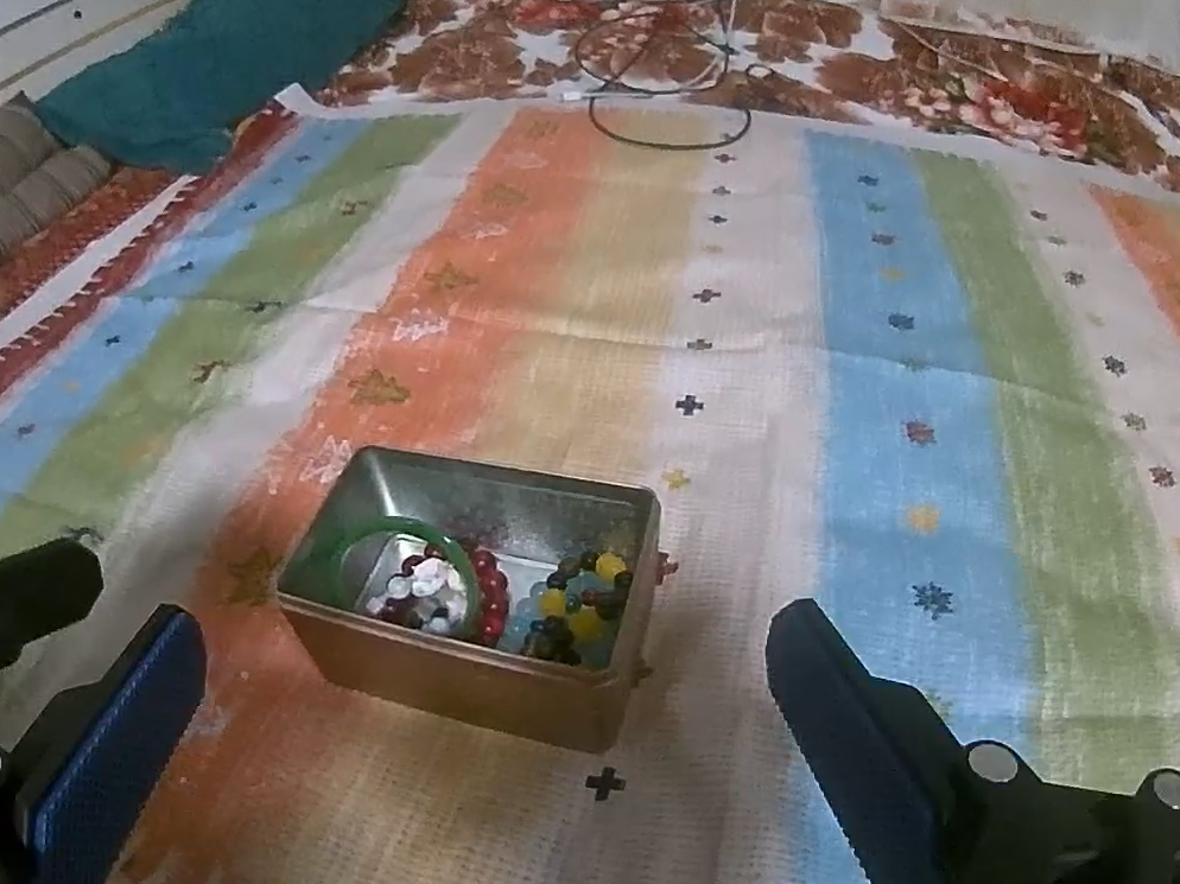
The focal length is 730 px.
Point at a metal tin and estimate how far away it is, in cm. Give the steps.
Position in the image: (535, 519)
Endpoints: (445, 715), (488, 464)
Apparent size = sqrt((488 - 445)^2 + (715 - 464)^2) = 255 px
Actual size ≈ 11.0 cm
Distance from the camera = focal length * actual size / apparent size = 730 * 11.0 / 255 = 31.5 cm
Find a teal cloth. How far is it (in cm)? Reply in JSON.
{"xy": [292, 10], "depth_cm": 90.5}
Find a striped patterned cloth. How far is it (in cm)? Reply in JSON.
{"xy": [1017, 411], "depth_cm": 37.4}
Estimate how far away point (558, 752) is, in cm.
27.8
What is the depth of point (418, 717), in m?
0.30
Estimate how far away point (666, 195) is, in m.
0.60
